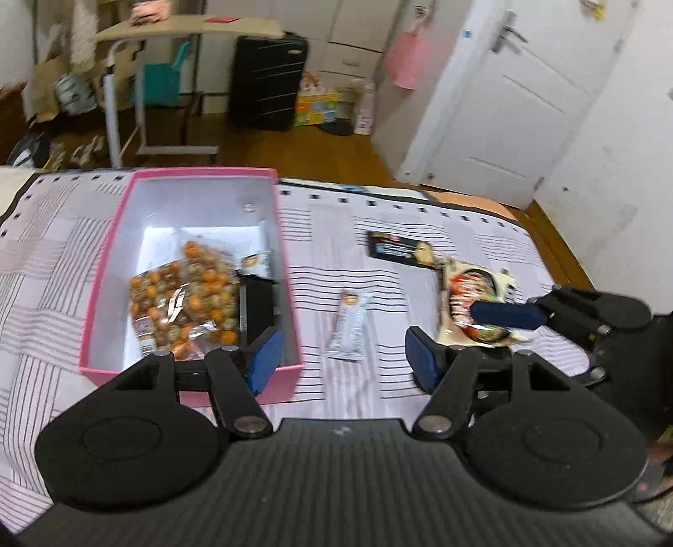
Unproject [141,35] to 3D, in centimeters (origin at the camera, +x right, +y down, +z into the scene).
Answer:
(-54.8, -61.7, 56.1)

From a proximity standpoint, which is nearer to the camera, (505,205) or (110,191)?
(110,191)

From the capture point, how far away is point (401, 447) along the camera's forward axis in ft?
0.179

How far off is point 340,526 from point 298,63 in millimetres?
1610

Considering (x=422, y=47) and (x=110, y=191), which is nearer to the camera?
(x=110, y=191)

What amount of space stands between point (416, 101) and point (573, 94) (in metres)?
0.928

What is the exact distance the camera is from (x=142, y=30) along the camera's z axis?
56.8 centimetres

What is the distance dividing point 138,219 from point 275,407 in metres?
0.315

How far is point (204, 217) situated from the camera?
0.442m

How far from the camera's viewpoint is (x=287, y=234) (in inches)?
19.28

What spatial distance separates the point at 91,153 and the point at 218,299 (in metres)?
1.324

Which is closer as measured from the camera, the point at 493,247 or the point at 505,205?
the point at 493,247

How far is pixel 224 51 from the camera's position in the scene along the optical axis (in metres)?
1.256

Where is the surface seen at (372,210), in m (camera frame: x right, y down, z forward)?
(0.060, -0.093, 0.585)

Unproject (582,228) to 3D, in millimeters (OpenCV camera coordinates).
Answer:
(1385, -180, 1397)

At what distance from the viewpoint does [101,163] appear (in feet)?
3.449

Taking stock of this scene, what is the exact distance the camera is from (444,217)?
634 millimetres

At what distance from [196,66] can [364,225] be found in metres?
1.269

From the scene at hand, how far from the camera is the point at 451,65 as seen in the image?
1083 millimetres

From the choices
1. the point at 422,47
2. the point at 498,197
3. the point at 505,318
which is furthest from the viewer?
the point at 498,197

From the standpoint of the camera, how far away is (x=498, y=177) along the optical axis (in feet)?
5.218

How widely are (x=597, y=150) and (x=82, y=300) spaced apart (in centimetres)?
210.9

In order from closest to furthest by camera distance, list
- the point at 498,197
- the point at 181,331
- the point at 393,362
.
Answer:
the point at 181,331, the point at 393,362, the point at 498,197
